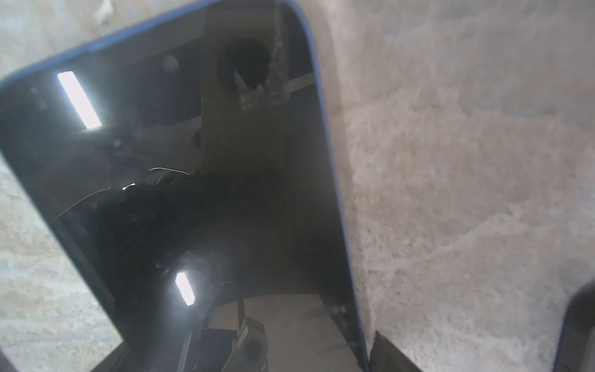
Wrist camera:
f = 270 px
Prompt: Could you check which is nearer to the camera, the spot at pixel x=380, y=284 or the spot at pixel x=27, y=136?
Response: The spot at pixel x=27, y=136 is nearer.

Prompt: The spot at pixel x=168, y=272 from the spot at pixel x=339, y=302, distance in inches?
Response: About 2.1 in, straight-line.

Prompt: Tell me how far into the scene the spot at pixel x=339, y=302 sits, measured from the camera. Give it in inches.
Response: It's 3.4 in away.

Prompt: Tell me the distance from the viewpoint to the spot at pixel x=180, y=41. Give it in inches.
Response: I'd say 2.2 in.

